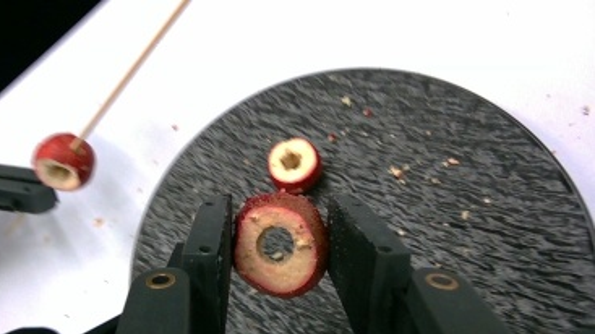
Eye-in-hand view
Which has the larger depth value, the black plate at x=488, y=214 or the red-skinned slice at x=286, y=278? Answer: the black plate
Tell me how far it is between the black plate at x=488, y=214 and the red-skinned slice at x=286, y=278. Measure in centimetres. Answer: ~11.3 cm
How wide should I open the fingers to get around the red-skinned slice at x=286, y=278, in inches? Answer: ~1.0 in
